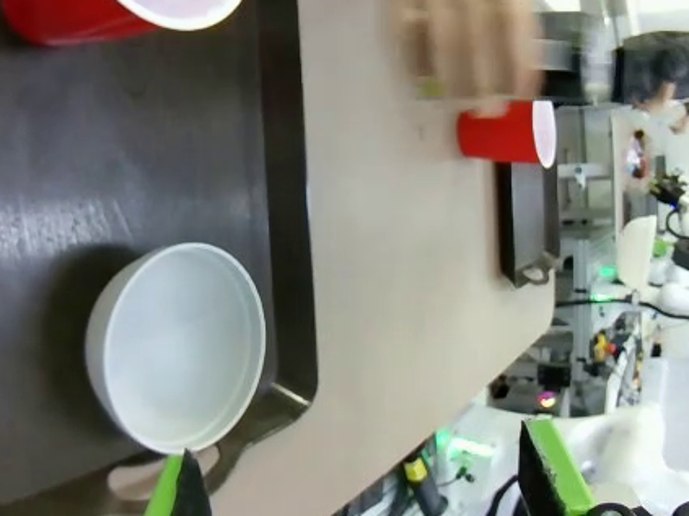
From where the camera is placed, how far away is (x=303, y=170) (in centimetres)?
42.6

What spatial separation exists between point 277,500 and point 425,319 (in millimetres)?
290

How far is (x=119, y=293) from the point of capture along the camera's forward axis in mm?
264

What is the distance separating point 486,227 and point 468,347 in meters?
0.174

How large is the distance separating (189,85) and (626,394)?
9.997ft

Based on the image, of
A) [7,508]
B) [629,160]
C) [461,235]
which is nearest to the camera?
[7,508]

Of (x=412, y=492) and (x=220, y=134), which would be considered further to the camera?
(x=412, y=492)

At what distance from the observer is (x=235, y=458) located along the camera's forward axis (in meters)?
0.372

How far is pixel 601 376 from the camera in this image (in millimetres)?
2595

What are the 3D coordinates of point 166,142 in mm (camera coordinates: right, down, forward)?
(-110, -71, 349)

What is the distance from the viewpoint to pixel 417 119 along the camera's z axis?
638 mm

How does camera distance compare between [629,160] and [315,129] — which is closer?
[315,129]

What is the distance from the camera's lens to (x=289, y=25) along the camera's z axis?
0.414 m

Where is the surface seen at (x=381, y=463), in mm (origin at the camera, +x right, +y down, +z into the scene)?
(39, 215, 593)

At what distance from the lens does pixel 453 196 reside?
2.383 ft

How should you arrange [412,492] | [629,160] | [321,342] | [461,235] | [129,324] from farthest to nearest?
[629,160], [412,492], [461,235], [321,342], [129,324]

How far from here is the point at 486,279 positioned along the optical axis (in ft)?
2.703

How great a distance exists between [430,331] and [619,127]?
1.998 metres

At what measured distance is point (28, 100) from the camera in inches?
10.52

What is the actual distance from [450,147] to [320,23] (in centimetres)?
28.1

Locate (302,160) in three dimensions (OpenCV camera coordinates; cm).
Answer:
(-3.1, -7.1, 42.5)

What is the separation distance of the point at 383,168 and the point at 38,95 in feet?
1.195

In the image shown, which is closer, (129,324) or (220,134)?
(129,324)
